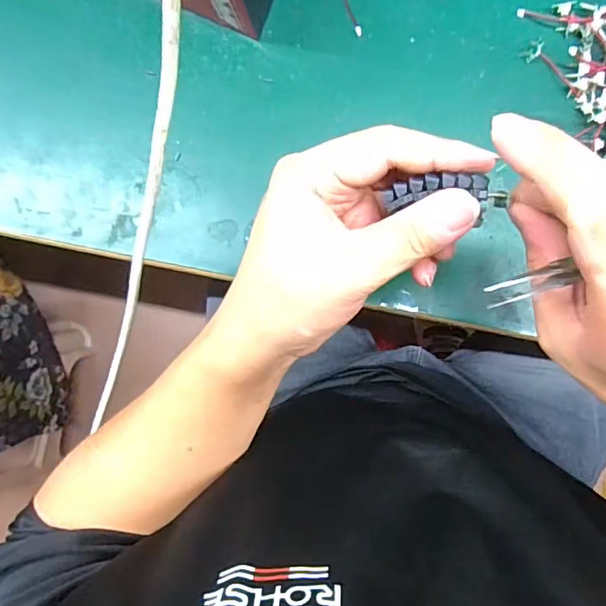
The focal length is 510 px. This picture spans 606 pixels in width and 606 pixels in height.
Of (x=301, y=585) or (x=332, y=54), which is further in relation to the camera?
(x=332, y=54)

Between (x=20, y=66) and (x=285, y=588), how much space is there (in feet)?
1.39

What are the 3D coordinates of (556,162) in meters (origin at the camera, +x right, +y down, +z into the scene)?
(0.083, -0.045, 0.164)

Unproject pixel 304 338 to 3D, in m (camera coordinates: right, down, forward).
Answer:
(0.002, 0.018, 0.247)

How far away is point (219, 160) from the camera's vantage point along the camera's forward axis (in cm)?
41.8

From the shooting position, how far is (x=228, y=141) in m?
0.42

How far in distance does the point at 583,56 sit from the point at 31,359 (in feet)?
3.22

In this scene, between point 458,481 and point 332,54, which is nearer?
point 458,481

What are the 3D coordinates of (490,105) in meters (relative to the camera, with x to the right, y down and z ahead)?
(0.141, -0.145, 0.387)

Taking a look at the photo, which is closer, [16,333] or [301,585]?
[301,585]

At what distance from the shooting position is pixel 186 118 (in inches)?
16.33

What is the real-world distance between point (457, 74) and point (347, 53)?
0.274 ft

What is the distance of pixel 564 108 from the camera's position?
0.38 meters

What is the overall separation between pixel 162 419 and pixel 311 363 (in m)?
0.27

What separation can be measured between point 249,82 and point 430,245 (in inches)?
9.79

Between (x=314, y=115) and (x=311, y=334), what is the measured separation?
8.85 inches

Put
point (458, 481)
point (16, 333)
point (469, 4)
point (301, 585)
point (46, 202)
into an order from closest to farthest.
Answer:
point (301, 585) → point (458, 481) → point (469, 4) → point (46, 202) → point (16, 333)

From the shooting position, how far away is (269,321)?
24.7cm

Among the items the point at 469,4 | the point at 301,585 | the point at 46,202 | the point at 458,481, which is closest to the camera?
the point at 301,585

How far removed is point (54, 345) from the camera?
1.06 m

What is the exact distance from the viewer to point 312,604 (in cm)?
20.9

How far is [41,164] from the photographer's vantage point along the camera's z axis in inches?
16.90

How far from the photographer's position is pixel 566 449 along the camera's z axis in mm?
489
